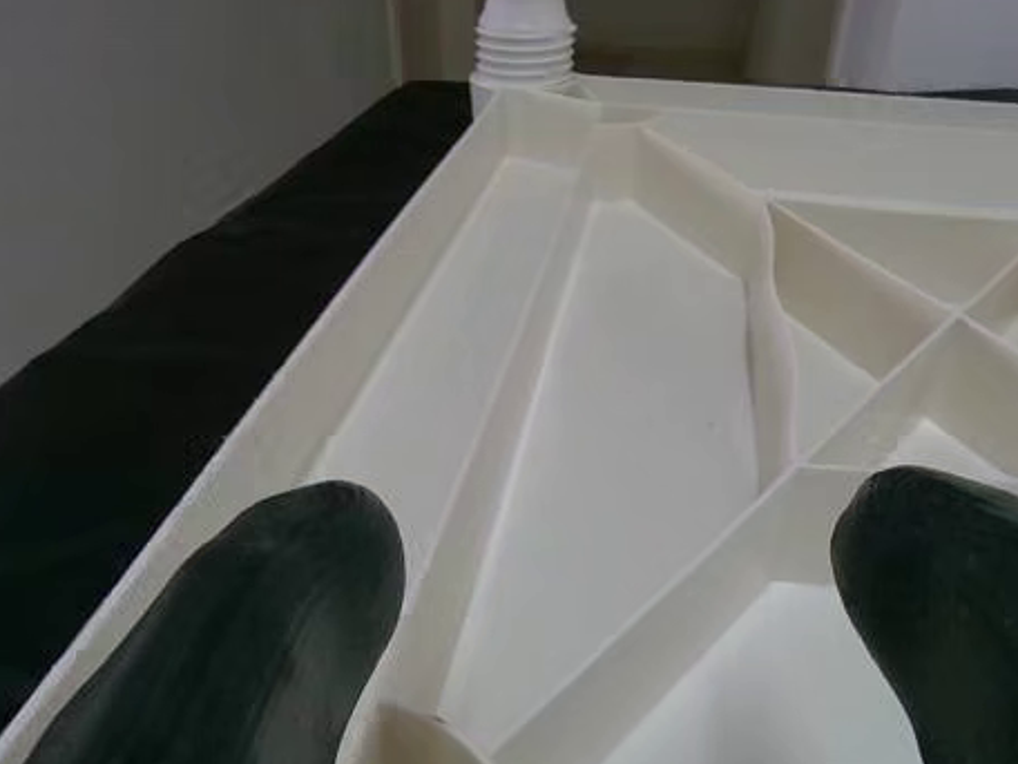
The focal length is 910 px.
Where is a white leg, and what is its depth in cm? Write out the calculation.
Pixel: (523, 34)
Endpoints: (481, 19), (573, 24)
Size in the image = sqrt((573 - 481)**2 + (24 - 19)**2) = 92 px
Real size ~ 4.0 cm
Distance from the camera = focal length * real size / size in the image = 910 * 4.0 / 92 = 39.6 cm
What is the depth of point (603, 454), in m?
0.214
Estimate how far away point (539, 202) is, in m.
0.352
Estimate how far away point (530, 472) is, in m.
0.209
